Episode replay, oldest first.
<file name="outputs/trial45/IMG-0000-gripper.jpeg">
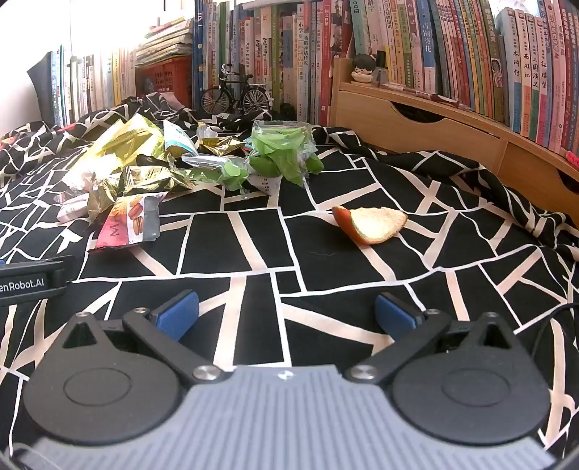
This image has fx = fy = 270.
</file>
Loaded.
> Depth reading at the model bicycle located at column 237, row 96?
The model bicycle located at column 237, row 96 sits about 49 cm away.
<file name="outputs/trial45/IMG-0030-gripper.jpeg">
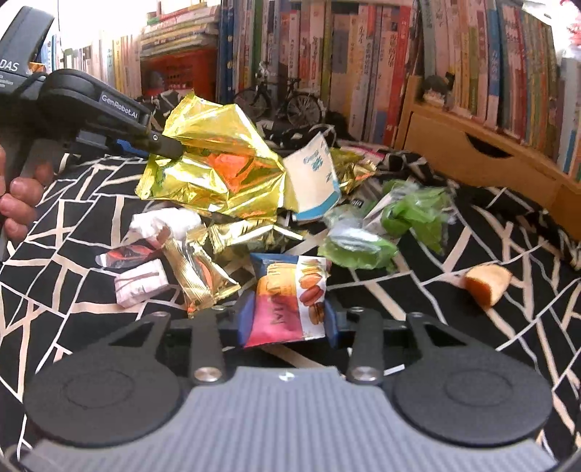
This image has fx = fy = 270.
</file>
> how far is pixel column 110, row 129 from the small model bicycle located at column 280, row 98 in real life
Looks like 35 cm.
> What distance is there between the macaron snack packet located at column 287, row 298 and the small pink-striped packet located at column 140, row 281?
I get 11 cm.
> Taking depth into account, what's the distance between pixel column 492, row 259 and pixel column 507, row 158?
roughly 15 cm
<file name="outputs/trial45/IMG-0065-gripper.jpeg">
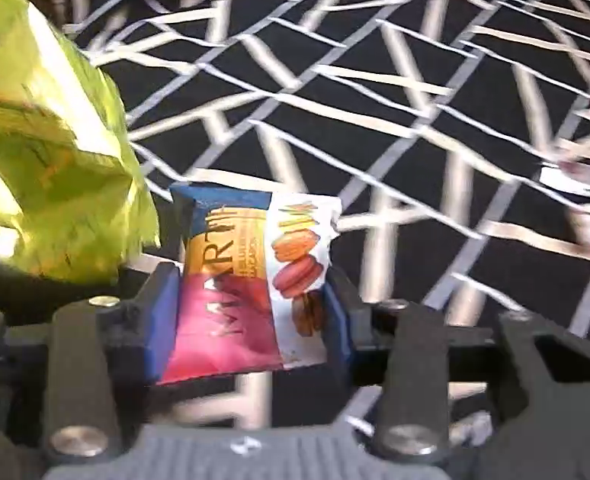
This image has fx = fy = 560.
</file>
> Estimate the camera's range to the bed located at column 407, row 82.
Close to 37 cm.
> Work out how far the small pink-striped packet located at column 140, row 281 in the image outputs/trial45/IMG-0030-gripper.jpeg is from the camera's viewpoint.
That's 17 cm.
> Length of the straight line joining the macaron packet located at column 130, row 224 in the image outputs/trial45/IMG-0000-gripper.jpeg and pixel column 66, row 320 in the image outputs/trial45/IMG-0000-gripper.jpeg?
Best guess: 9 cm.
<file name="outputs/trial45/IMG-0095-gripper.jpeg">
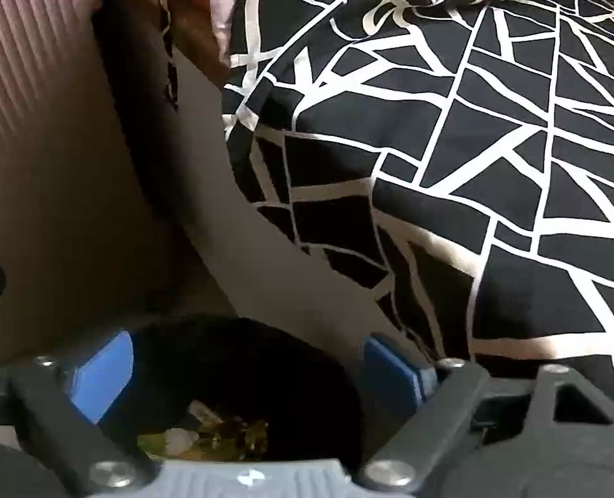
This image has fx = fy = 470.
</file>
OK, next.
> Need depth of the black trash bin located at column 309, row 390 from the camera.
It's roughly 47 cm from the lens.
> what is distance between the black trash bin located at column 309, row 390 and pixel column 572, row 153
roughly 34 cm
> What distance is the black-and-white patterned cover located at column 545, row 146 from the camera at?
Estimated at 26 cm.
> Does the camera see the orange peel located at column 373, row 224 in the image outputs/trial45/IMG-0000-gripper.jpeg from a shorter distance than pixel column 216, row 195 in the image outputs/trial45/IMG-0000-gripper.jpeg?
yes
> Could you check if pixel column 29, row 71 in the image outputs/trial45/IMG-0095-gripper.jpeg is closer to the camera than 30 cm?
no
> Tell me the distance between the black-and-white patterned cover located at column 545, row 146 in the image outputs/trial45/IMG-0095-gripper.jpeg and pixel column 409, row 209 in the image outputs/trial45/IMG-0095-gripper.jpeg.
It's about 11 cm.
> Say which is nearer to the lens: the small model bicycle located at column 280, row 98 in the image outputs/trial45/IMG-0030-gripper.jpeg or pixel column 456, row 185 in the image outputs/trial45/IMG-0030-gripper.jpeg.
It looks like pixel column 456, row 185 in the image outputs/trial45/IMG-0030-gripper.jpeg is nearer.
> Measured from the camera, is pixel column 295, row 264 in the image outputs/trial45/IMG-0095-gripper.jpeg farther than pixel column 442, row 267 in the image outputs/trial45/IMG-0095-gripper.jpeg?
yes
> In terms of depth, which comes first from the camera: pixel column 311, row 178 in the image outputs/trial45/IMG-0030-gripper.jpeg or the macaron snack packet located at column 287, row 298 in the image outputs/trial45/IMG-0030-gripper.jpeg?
The macaron snack packet located at column 287, row 298 in the image outputs/trial45/IMG-0030-gripper.jpeg, I think.
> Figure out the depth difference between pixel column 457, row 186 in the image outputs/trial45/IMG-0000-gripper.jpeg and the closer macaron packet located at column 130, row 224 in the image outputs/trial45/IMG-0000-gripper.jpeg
9 cm behind.
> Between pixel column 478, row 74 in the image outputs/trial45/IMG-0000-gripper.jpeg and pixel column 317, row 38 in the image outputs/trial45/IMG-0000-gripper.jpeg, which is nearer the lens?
That's pixel column 478, row 74 in the image outputs/trial45/IMG-0000-gripper.jpeg.
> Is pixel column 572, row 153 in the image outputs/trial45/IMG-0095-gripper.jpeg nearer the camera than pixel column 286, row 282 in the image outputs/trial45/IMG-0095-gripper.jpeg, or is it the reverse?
Closer: pixel column 572, row 153 in the image outputs/trial45/IMG-0095-gripper.jpeg
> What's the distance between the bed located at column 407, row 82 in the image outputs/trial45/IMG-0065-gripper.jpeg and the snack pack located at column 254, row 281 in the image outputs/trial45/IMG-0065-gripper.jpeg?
It comes to 27 cm.
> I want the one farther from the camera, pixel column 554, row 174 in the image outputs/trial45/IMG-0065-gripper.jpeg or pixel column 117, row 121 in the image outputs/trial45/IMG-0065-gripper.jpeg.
Pixel column 554, row 174 in the image outputs/trial45/IMG-0065-gripper.jpeg is deeper.
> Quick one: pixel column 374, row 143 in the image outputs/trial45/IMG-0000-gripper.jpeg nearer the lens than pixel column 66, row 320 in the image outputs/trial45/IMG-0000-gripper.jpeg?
no
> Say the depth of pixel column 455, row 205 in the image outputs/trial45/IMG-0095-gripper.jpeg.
23 cm or so.
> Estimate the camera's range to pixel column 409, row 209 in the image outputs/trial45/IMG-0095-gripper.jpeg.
The depth is 23 cm.
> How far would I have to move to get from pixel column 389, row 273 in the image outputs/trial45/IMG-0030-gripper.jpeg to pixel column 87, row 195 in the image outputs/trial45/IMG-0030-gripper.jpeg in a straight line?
They're about 36 cm apart.
